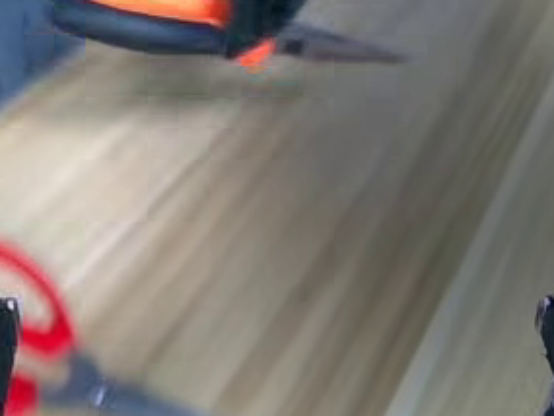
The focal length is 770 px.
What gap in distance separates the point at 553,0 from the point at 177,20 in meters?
0.303

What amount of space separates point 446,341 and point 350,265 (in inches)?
2.05

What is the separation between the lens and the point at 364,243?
350mm

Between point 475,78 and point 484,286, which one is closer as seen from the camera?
point 484,286

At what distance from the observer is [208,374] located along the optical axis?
28.8 cm

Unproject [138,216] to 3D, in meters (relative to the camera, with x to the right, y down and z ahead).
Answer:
(-0.063, 0.004, 0.342)

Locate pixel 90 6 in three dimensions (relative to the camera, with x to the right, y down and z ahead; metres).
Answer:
(-0.081, -0.087, 0.329)

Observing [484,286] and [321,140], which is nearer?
[484,286]

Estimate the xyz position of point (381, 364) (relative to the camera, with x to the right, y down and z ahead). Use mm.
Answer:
(41, 62, 304)

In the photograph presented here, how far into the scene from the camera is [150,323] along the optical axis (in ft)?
0.985

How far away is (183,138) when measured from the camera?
0.383 m

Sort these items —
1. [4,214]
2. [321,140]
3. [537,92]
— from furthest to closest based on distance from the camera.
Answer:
1. [537,92]
2. [321,140]
3. [4,214]

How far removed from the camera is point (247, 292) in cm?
32.0

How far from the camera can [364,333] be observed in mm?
314

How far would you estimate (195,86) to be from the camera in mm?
414

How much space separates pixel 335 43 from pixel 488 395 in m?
0.238

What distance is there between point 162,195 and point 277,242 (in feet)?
0.189

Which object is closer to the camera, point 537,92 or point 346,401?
point 346,401

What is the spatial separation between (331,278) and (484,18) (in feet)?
0.847

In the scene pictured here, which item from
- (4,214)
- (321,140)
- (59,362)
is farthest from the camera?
(321,140)

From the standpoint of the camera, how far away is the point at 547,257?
0.361 m

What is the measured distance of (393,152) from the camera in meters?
0.398
